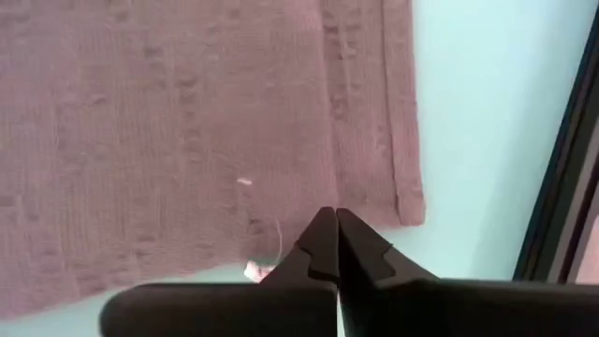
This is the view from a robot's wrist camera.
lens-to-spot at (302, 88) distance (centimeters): 12
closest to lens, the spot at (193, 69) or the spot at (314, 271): spot at (314, 271)
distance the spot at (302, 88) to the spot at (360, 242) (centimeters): 7
